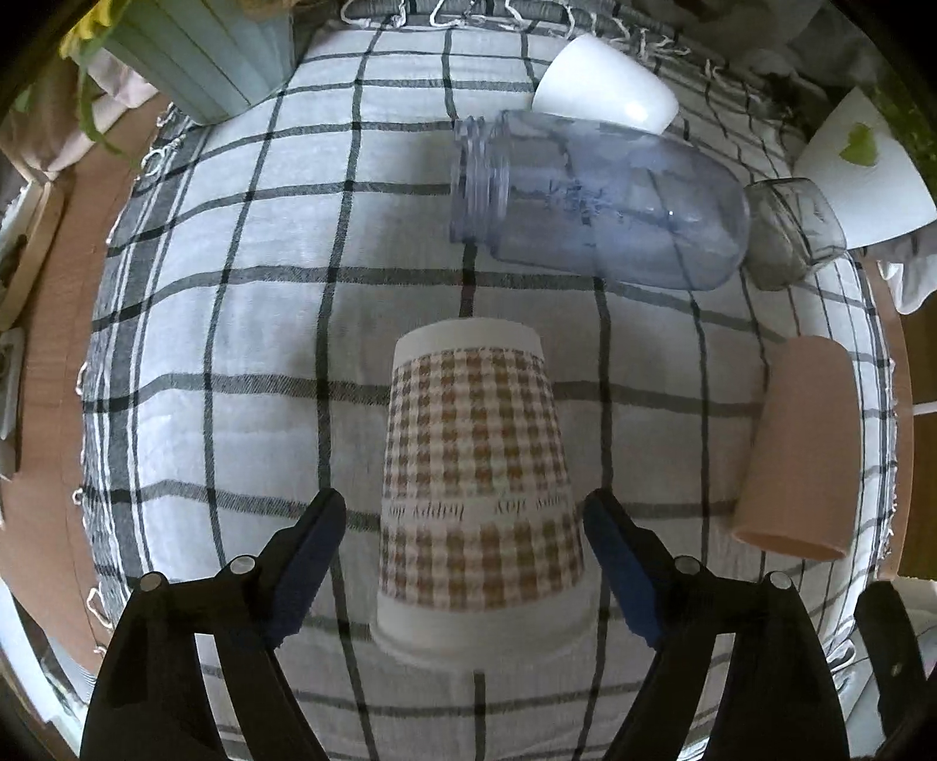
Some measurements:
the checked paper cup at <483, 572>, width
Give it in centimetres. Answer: Just about 5.4 centimetres.
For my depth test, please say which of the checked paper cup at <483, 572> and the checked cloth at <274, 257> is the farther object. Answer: The checked cloth, I'd say.
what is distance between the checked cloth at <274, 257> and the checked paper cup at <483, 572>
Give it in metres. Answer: Roughly 0.160 metres in a straight line.
